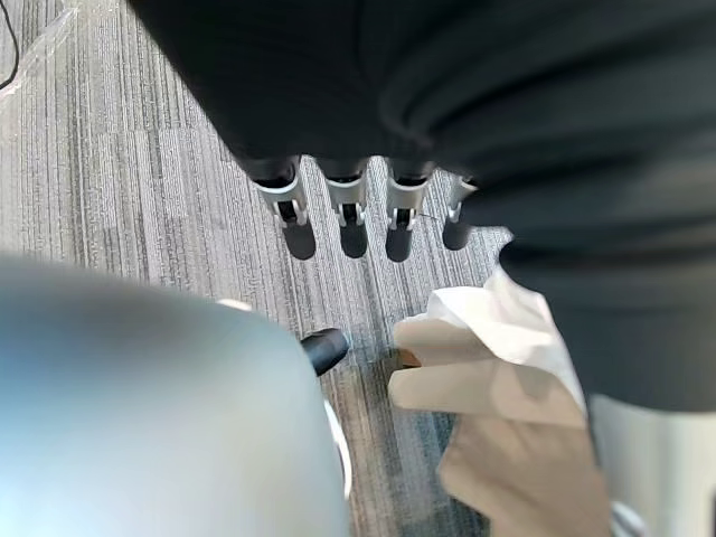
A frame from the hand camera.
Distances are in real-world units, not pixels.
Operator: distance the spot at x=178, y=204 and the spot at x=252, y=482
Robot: 55.7 cm
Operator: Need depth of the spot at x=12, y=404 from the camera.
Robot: 9.9 cm
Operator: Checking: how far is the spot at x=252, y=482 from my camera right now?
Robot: 12.0 cm
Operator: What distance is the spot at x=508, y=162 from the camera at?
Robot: 6.1 cm
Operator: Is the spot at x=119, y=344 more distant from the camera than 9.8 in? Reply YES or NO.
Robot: NO
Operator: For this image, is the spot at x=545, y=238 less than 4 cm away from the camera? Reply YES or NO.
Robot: NO
